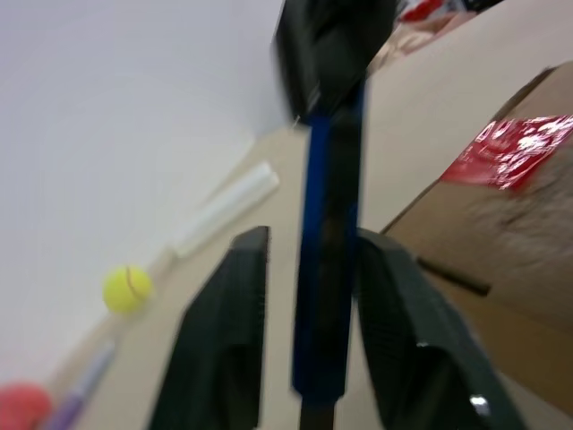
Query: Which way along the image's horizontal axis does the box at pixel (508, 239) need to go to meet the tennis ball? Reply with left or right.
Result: left
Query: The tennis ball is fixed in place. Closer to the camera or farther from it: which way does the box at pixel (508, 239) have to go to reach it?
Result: farther
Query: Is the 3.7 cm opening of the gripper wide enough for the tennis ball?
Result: no
